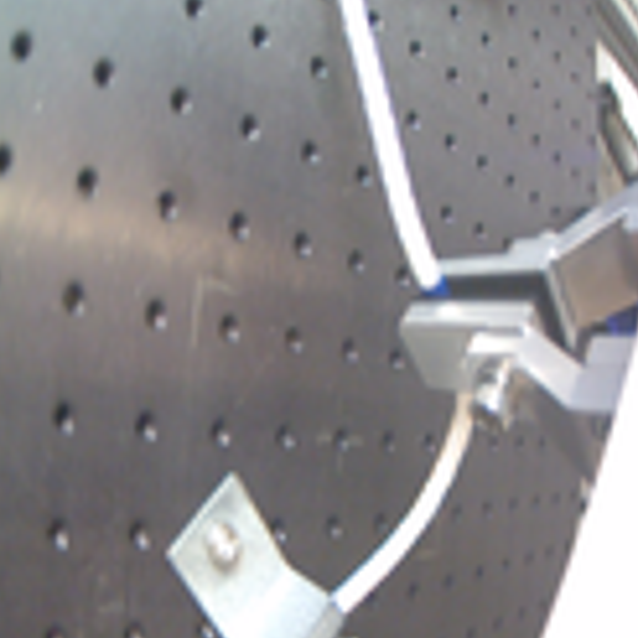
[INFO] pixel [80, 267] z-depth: 5.6 in
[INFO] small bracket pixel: [246, 567]
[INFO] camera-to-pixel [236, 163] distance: 6.8 in
